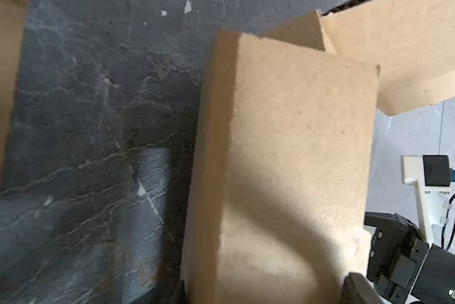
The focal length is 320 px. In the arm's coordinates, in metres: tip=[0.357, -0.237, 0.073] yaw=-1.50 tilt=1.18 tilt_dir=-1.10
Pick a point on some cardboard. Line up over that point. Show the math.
Cardboard: at (276, 240)
Spot straight below the gripper: (262, 299)
Offset right in the image ≈ -0.006 m, ignoring height (the point only appears right of the landing spot because of the viewpoint)
Offset up in the image ≈ 0.022 m
Image right, in the arm's axes = (cos(yaw), sin(yaw)) = (cos(-1.50), sin(-1.50)) = (0.071, -0.997)
Image up, in the arm's axes = (-sin(yaw), cos(yaw)) = (0.997, 0.071)
Move = offset right × image right + offset up × image up = -0.006 × (0.071, -0.997) + 0.022 × (0.997, 0.071) = (0.022, 0.008) m
Goal = tip + move = (0.357, -0.237) + (0.022, 0.008) = (0.379, -0.229) m
Length of the move = √(0.022² + 0.008²) = 0.023 m
Lined up before the move (within 0.02 m)? 0.023 ≥ 0.02, so no
